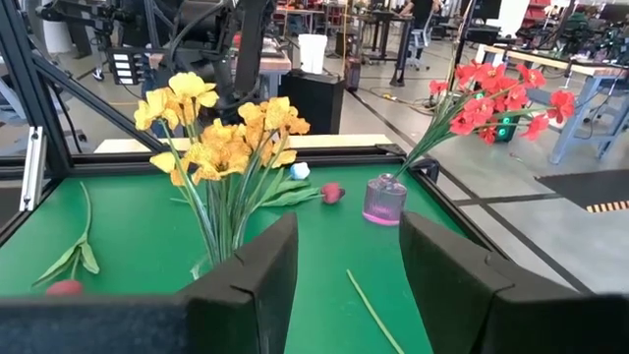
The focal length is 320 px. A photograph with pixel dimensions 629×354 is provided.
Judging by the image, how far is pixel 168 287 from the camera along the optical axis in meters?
0.414

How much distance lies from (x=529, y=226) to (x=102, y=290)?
2.250m

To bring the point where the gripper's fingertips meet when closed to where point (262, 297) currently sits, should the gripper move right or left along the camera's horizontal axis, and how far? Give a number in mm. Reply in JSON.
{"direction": "left", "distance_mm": 21}

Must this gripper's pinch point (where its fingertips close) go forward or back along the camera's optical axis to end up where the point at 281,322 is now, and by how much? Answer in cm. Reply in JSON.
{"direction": "back", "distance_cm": 2.7}

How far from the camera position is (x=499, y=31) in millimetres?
3335

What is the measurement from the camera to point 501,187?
7.803 ft

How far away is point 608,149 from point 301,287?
397.1 cm

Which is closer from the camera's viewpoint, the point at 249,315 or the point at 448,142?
the point at 249,315

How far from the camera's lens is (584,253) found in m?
1.789

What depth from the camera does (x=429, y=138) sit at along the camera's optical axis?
19.32 inches

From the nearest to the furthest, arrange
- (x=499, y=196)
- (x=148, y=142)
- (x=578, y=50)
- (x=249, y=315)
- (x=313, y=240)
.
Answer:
(x=249, y=315), (x=313, y=240), (x=148, y=142), (x=499, y=196), (x=578, y=50)

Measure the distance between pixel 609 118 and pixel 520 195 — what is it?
1474 millimetres

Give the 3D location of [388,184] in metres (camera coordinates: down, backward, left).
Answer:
(0.015, -0.540, -0.127)

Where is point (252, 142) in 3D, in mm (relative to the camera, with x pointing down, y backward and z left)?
(-24, -229, 44)

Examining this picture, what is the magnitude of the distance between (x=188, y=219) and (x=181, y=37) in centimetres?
28.5

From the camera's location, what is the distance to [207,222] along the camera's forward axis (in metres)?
0.242

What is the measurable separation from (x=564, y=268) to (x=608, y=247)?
17.49 inches

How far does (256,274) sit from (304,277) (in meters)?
0.399

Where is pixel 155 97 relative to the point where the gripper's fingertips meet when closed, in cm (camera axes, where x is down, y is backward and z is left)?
(-7.3, -11.5, 12.1)

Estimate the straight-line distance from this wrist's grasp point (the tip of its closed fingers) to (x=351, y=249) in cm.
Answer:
40.7

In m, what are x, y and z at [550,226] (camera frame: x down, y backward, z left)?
(0.319, -1.982, -1.487)

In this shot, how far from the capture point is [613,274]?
1.658 metres

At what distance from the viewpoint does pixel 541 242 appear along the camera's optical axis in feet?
6.042

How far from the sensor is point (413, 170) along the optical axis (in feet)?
2.369

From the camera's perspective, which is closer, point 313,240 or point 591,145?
point 313,240

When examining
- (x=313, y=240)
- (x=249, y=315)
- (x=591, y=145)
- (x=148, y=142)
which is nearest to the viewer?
(x=249, y=315)

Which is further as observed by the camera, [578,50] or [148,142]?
[578,50]
